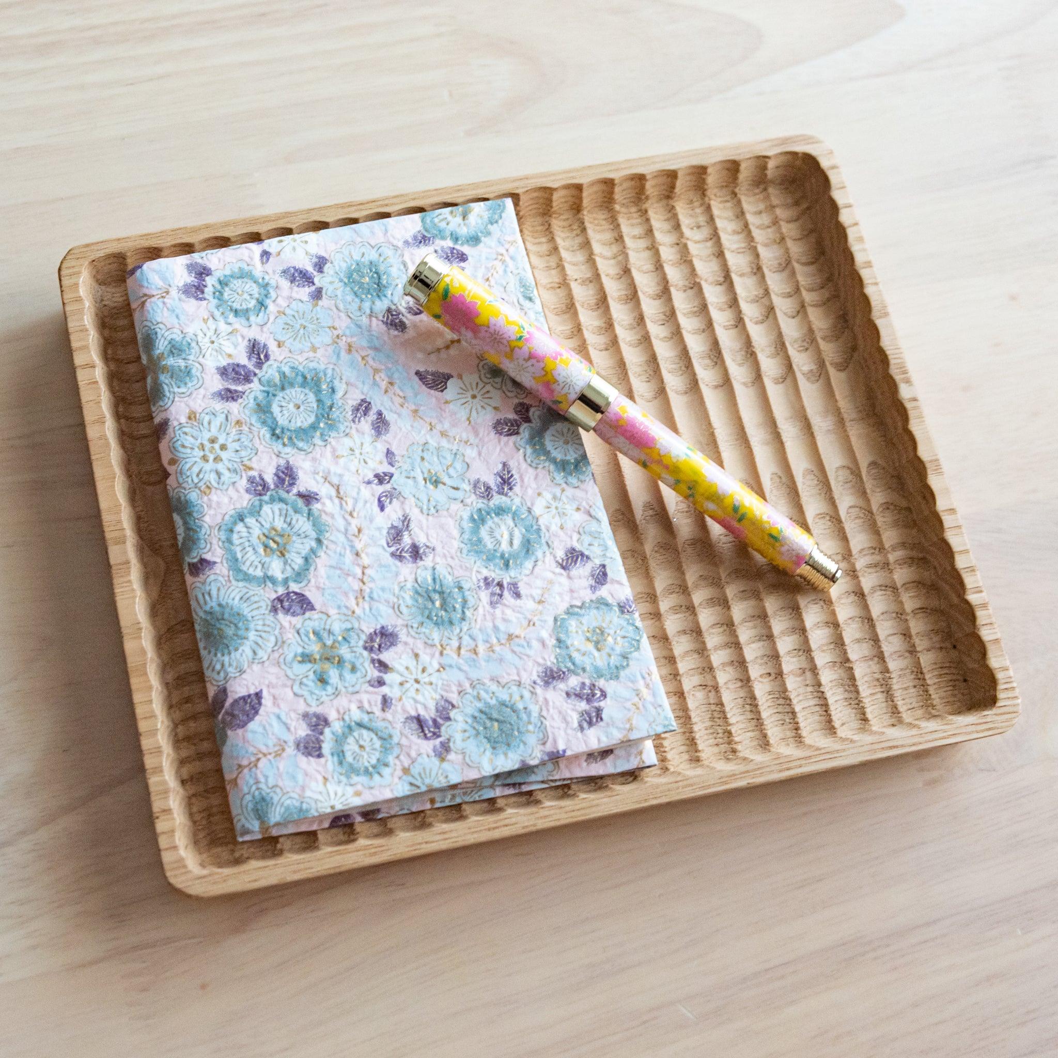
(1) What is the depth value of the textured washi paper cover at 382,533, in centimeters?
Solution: It's roughly 38.9 centimeters from the lens.
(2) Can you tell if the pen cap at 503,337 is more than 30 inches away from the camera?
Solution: nope
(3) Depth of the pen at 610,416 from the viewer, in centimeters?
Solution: Estimated at 40.2 centimeters.
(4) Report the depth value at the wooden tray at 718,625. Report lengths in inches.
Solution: The camera is 16.0 inches from the wooden tray at 718,625.
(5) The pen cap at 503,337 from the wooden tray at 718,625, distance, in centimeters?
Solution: 9.3 centimeters
